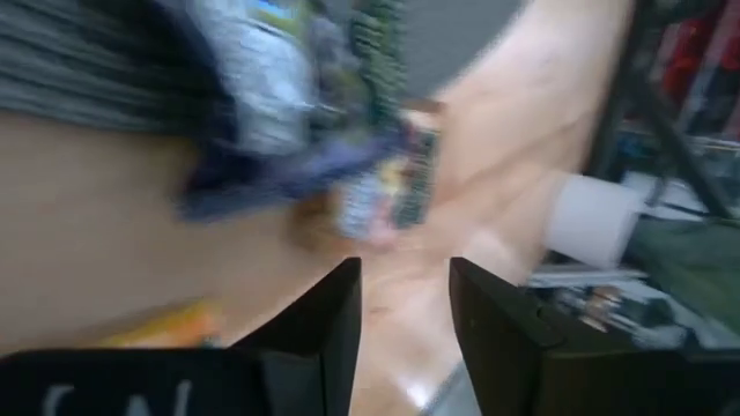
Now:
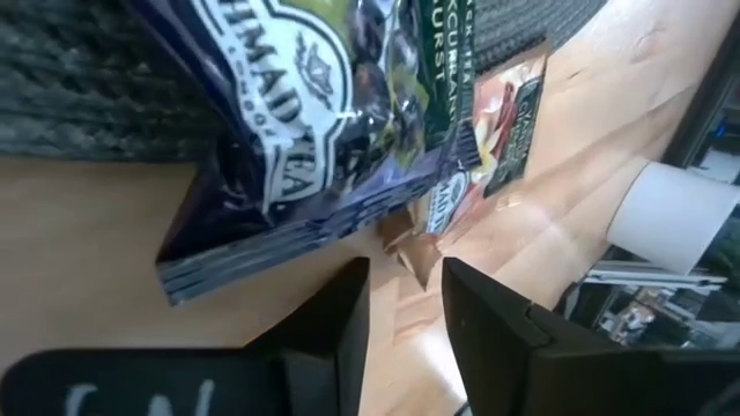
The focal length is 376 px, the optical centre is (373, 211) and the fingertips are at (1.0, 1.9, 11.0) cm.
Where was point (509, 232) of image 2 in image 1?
[438, 240]
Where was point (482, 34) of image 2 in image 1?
[407, 56]
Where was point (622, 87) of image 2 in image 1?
[531, 105]
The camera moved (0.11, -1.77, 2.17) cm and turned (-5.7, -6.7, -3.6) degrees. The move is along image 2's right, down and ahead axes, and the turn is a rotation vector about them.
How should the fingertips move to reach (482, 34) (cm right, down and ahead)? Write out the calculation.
Same point in image 1: (407, 56)
Lens distortion: small
With the camera's turn undone = (407, 56) rotated by (5.7, 6.7, 3.6) degrees = (466, 11)
Shift in y = 11 - 34 = -23 px
Pixels from centre = 11 - 211 = -200 px
Depth = (focal length * move down - pixels from centre * move ahead) / shift = (376 * (-1.77) - (-200) * 2.17) / (-23) = (-665.52 - (-434)) / (-23) = -231.52 / (-23) = 10.1 cm
Right of the camera = (x - centre x) * depth / focal length = (482 - 373) * 10.1 / 376 = 2.9 cm
Down from the camera = (y - centre y) * depth / focal length = (34 - 211) * 10.1 / 376 = -4.8 cm
Offset = (right, down, depth) - fingertips = (2.9, -4.8, 10.1) - (1.0, 1.9, 11.0) = (1.9, -6.7, -0.9) cm
Between the fingers? no
